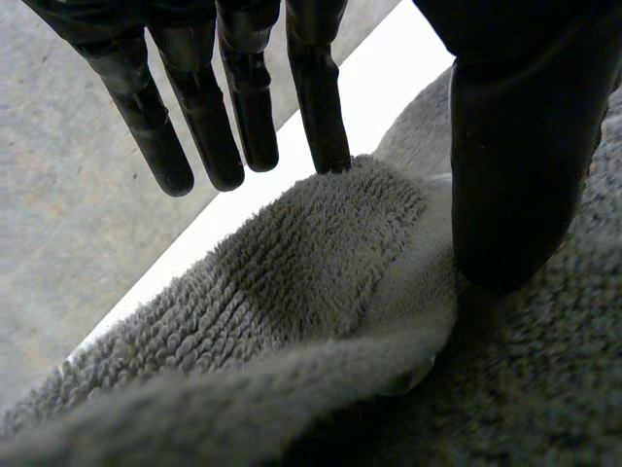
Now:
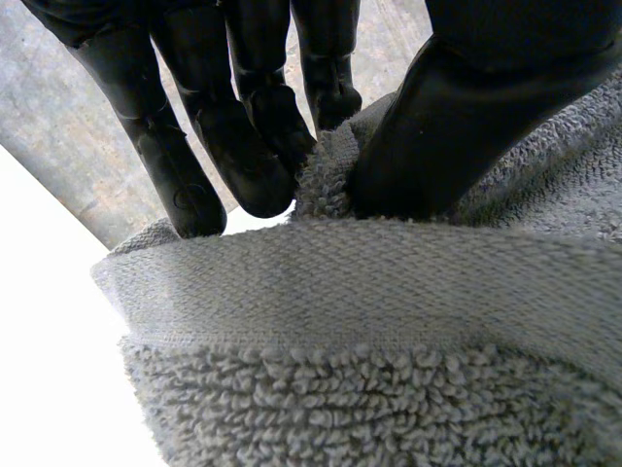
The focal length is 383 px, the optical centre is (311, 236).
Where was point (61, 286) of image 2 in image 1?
out of view
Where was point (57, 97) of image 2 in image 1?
out of view
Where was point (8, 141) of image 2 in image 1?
out of view
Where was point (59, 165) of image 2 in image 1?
out of view
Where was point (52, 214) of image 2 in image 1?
out of view
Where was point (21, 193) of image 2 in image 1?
out of view
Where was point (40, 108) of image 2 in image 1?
out of view
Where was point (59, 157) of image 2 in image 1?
out of view
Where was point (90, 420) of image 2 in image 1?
out of view
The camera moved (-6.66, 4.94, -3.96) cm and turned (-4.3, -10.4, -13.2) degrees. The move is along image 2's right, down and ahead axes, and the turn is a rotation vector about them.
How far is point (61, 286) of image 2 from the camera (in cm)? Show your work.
In image 1: out of view, so can't triangulate
Estimated depth ≈ 55.5 cm
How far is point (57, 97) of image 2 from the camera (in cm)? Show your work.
In image 1: out of view, so can't triangulate
Estimated depth ≈ 51.9 cm
